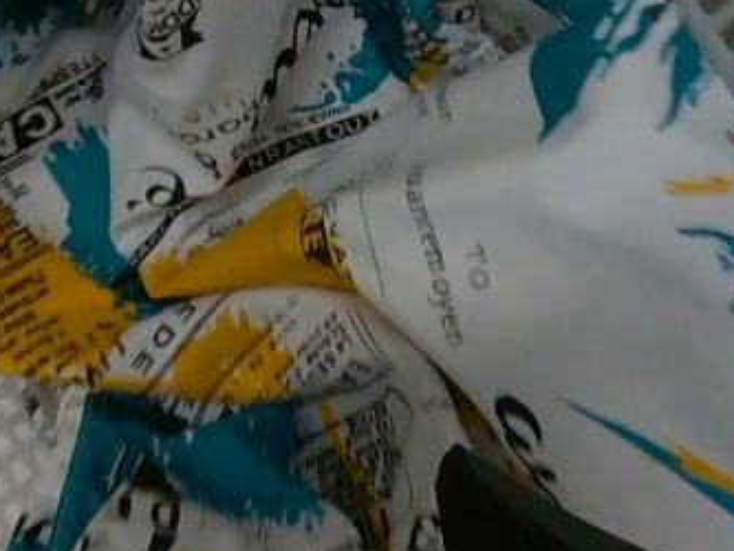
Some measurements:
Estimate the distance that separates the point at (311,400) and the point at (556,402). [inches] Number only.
2.8

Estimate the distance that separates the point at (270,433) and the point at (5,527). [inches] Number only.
3.2

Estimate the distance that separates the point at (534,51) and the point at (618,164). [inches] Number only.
1.4

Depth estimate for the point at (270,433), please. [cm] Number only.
25.1

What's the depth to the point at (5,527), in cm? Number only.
23.0

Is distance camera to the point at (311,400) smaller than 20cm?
no

